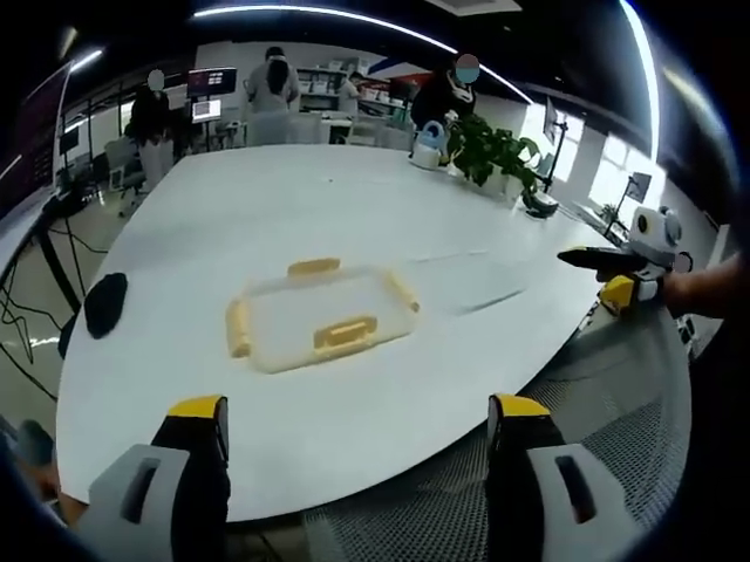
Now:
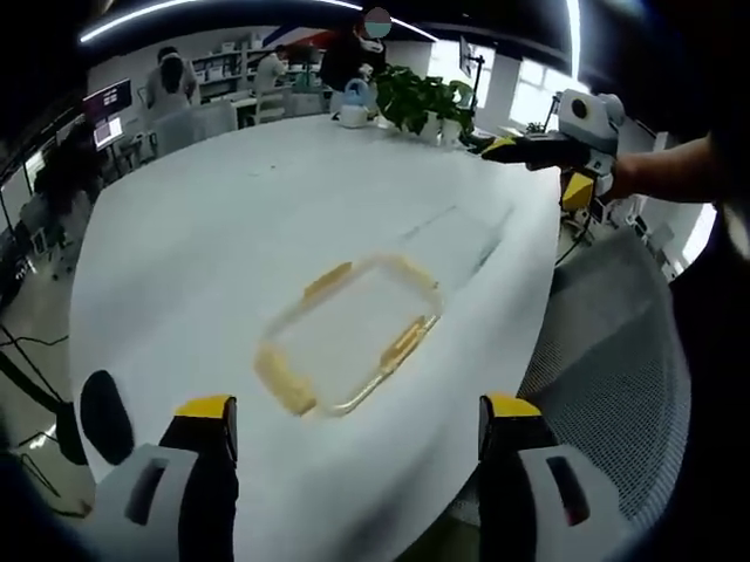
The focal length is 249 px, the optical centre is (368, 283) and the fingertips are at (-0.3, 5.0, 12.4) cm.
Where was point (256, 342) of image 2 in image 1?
[236, 295]
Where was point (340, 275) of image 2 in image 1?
[326, 269]
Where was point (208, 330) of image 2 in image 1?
[208, 276]
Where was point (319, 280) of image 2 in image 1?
[302, 263]
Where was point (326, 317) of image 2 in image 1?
[300, 298]
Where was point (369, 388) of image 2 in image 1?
[300, 363]
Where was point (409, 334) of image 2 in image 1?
[352, 327]
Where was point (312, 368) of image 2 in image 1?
[265, 329]
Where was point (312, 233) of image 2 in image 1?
[330, 236]
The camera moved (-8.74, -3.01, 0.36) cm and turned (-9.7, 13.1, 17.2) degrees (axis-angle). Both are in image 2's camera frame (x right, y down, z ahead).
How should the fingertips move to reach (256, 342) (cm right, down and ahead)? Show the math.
Same point in image 1: (236, 295)
Lens distortion: small
With the camera's turn undone = (236, 295) rotated by (9.7, -13.1, -17.2) degrees = (159, 306)
Shift in x = 159 - 256 = -97 px
Pixels from centre = 159 - 368 = -209 px
Depth = (focal length × move right - pixels from centre × move ahead) / shift = (249 × (-8.74) - (-209) × 0.36) / (-97) = (-2176.26 - (-75.24)) / (-97) = -2101.02 / (-97) = 21.7 cm
Right of the camera ≈ -10.8 cm
Down from the camera ≈ 5.7 cm
Offset = (right, down, depth) - fingertips = (-10.8, 5.7, 21.7) - (-0.3, 5.0, 12.4) = (-10.5, 0.7, 9.3) cm
Would closing now pinch that exact spot? no
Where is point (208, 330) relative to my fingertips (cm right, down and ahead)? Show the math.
Same point in image 1: (208, 276)
Lens distortion: significant, but it mostly cancels in the depth
With the camera's turn undone = (208, 276) rotated by (9.7, -13.1, -17.2) degrees = (112, 296)
Shift in x = 112 - 208 = -96 px
Pixels from centre = 112 - 368 = -256 px
Depth = (focal length × move right - pixels from centre × move ahead) / shift = (249 × (-8.74) - (-256) × 0.36) / (-96) = (-2176.26 - (-92.16)) / (-96) = -2084.1 / (-96) = 21.7 cm
Right of the camera ≈ -16.7 cm
Down from the camera ≈ 5.0 cm
Offset = (right, down, depth) - fingertips = (-16.7, 5.0, 21.7) - (-0.3, 5.0, 12.4) = (-16.4, 0.0, 9.3) cm
Would closing now pinch that exact spot? no
